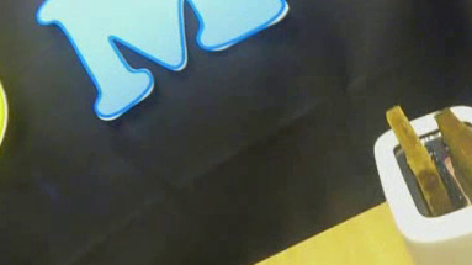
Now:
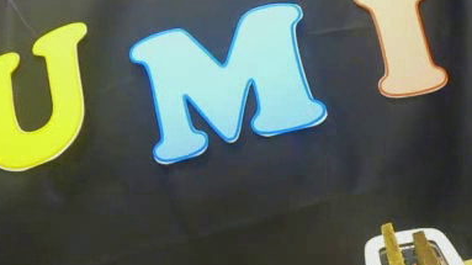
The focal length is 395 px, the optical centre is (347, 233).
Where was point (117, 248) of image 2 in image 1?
[96, 229]
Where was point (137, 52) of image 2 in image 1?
[44, 14]
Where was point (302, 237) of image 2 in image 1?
[301, 159]
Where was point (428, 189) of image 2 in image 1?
[439, 70]
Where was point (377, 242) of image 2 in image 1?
[388, 139]
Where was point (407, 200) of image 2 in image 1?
[417, 83]
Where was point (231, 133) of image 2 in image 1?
[177, 60]
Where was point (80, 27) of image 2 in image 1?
out of view
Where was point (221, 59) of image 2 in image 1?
out of view
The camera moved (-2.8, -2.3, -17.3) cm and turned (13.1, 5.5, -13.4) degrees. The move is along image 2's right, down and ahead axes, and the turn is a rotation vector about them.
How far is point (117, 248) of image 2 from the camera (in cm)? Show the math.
Same point in image 1: (96, 229)
Lens distortion: too large to triangulate
Estimated depth: about 75.5 cm
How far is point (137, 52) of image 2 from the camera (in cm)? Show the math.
Same point in image 1: (44, 14)
Lens distortion: too large to triangulate
Estimated depth: about 64.6 cm
